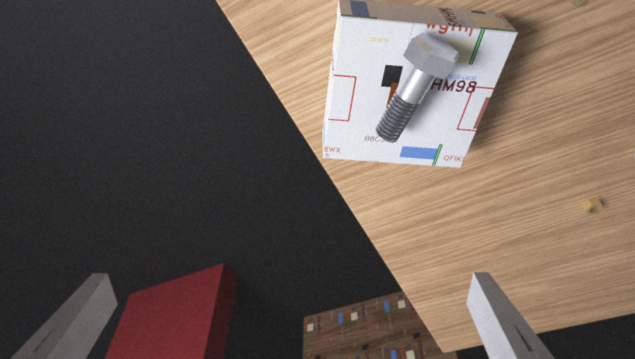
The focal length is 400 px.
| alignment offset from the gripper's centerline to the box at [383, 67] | right: 5.4 cm / up: 2.1 cm |
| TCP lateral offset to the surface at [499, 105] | right: 16.6 cm |
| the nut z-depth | 42.7 cm |
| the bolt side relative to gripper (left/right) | right |
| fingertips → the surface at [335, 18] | 24.2 cm |
